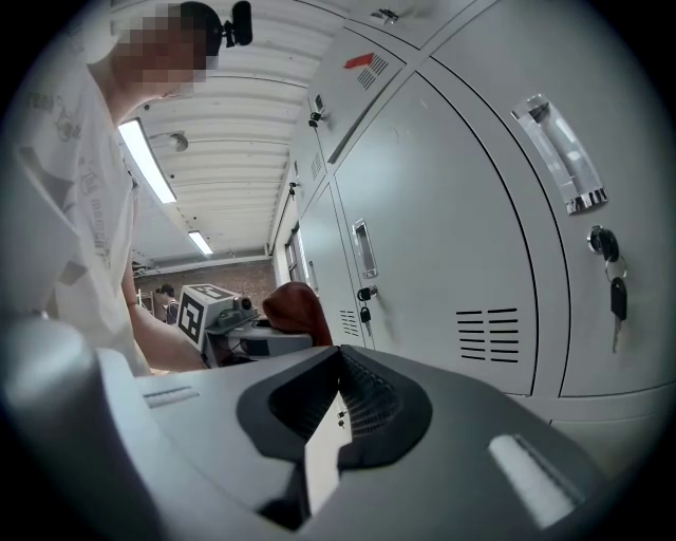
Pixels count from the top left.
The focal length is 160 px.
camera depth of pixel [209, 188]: 1815 mm
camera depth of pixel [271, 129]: 1341 mm
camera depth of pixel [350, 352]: 93 mm
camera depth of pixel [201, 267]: 3543 mm
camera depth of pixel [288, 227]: 3268 mm
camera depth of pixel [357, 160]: 269 mm
